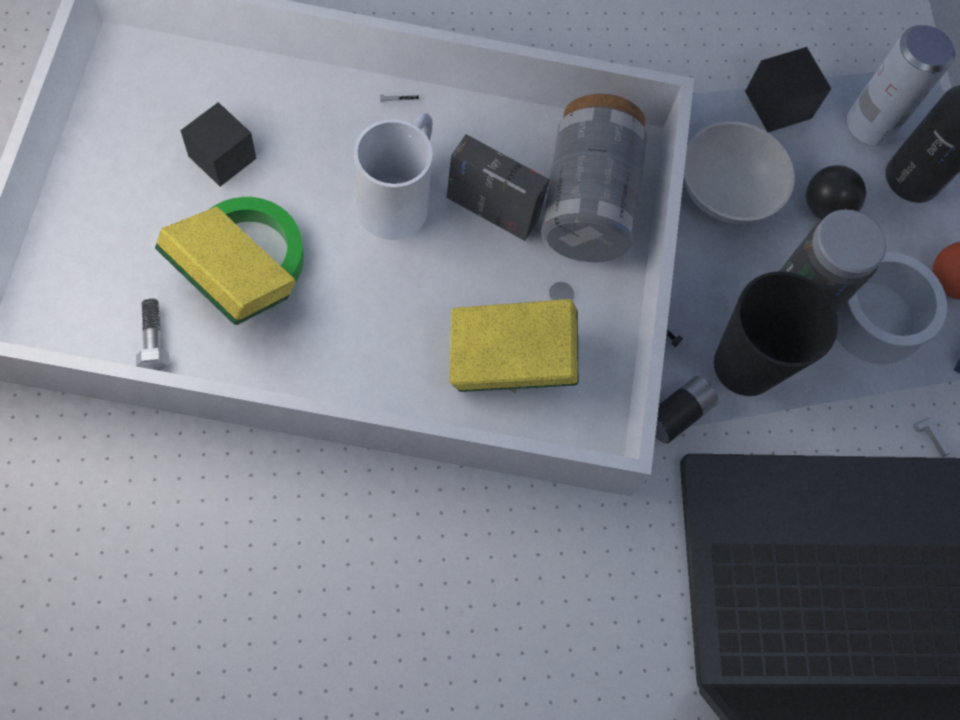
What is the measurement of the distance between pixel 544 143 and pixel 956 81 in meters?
1.257

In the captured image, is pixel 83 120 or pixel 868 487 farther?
pixel 83 120

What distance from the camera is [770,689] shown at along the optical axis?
897 mm

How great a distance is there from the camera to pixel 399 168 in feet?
3.421

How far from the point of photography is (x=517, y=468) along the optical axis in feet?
3.112

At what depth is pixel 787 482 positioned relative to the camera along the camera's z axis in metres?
0.977

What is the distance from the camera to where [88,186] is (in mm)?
1033

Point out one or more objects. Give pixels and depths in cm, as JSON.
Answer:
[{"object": "box", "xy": [496, 187], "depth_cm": 99.4}, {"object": "mug", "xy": [393, 163], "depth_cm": 103.5}]

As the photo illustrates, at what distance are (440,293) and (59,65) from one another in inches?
16.25

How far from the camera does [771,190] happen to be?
108.3 centimetres

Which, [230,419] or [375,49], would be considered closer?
[230,419]

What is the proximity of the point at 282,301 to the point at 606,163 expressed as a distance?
1.043 feet

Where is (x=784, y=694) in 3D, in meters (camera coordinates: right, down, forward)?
(0.247, 0.272, 0.886)

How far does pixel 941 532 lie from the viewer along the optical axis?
0.972 metres

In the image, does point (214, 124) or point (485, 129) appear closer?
point (214, 124)

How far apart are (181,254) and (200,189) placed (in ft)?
0.428

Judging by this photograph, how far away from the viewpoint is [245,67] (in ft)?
3.593

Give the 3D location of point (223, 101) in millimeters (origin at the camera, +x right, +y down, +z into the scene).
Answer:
(-254, -256, 1079)
